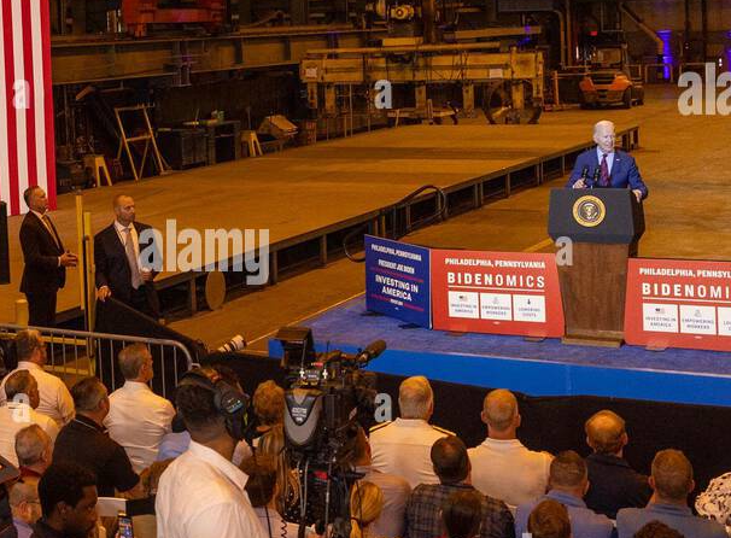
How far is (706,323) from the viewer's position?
1199 cm

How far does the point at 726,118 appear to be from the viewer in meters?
37.6

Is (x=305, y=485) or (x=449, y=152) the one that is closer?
(x=305, y=485)

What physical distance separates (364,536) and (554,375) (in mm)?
5632

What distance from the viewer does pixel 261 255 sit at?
17293 millimetres

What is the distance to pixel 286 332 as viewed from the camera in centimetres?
714

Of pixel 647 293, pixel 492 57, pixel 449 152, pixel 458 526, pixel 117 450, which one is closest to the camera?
pixel 458 526

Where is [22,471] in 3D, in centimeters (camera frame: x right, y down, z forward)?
(-152, 90, 643)

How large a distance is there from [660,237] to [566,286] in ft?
23.2

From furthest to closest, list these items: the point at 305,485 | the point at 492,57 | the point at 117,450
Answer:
the point at 492,57 → the point at 117,450 → the point at 305,485

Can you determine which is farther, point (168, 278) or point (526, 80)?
point (526, 80)

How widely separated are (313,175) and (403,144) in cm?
536

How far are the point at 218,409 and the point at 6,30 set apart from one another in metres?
11.3

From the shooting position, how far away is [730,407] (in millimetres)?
10024

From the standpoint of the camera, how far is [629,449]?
33.1 feet

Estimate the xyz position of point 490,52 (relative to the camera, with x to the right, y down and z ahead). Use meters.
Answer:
(2.75, -4.82, 33.67)

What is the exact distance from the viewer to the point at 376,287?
1376cm

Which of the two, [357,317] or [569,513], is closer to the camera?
[569,513]

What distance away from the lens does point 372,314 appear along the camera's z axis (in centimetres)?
1380

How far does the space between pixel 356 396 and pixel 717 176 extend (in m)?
21.2

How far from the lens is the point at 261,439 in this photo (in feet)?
25.5

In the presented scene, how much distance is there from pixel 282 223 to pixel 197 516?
1484 cm

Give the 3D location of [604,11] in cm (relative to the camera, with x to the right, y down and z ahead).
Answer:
(883, -957, 5674)
